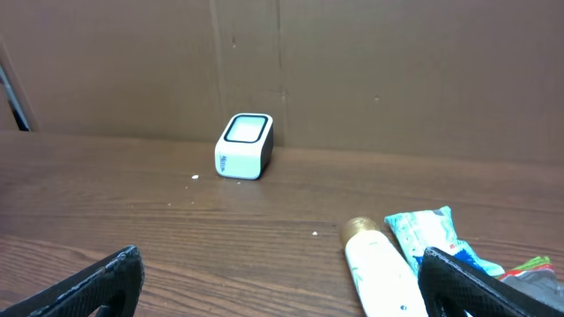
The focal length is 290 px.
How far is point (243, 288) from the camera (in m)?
0.310
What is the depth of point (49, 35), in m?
0.712
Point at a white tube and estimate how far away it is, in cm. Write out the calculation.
Location: (384, 278)
Edge pixels: (354, 278), (405, 262)
Size in pixels = √((405 - 354)² + (278 - 262)²) = 53 px
Actual size ≈ 5.2 cm
Distance from the camera = focal length × actual size / size in pixels = 290 × 5.2 / 53 = 28.5 cm
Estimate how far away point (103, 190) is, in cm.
51.2
